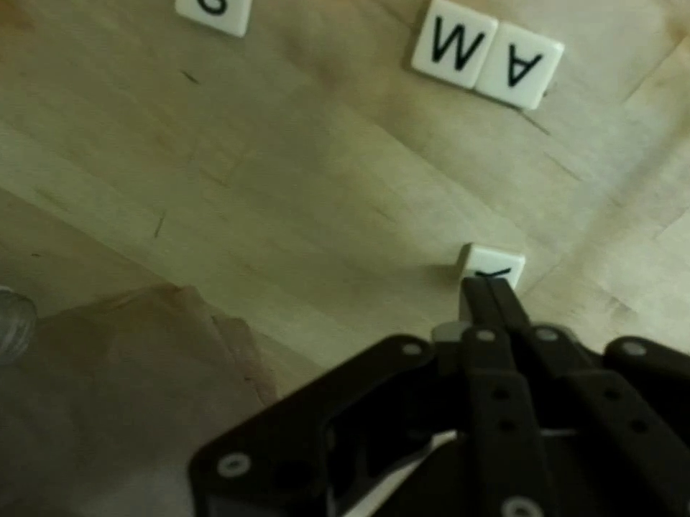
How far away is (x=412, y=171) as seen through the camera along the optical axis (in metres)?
0.165

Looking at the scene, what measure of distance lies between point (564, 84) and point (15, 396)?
0.244 m

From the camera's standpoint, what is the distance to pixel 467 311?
14.9 centimetres

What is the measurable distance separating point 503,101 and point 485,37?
1.9cm

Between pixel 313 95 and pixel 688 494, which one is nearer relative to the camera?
pixel 688 494

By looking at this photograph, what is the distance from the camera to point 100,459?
0.816 feet

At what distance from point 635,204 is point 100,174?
17.2 cm

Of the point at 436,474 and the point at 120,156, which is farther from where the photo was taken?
the point at 120,156

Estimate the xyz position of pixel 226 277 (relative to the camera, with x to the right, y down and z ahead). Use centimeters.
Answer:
(-4.3, 0.7, 19.5)

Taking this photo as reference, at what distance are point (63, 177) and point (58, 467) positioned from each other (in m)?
0.146

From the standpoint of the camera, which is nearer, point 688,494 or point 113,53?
point 688,494

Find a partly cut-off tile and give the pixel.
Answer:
(214, 14)

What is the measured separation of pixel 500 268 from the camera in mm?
177

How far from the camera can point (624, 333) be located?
18.5 centimetres

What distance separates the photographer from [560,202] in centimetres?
16.3

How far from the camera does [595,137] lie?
15.1 centimetres

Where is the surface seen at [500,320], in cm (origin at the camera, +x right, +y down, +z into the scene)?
(4.1, 1.6, 13.5)

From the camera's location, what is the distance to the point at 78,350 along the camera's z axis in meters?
0.219
